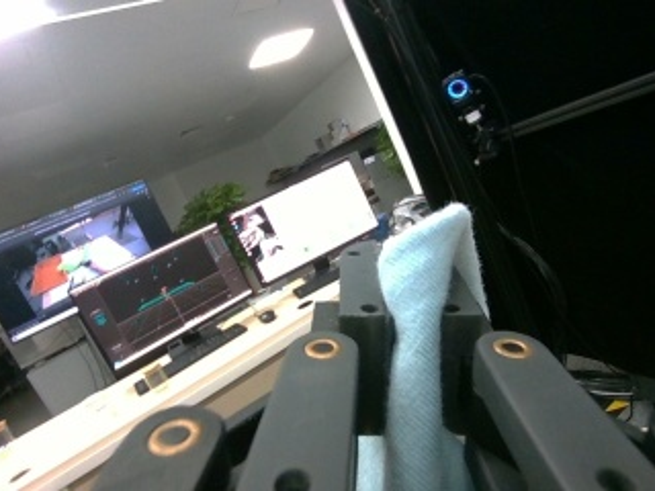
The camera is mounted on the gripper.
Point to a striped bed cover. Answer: This photo doesn't show any striped bed cover.
In terms of depth, which comes first from the camera: pixel (x=256, y=377) or pixel (x=312, y=211)? Answer: Pixel (x=256, y=377).
Give a pixel on the long desk, and its distance along the optical axis in metres. Answer: (x=125, y=393), 1.68 meters
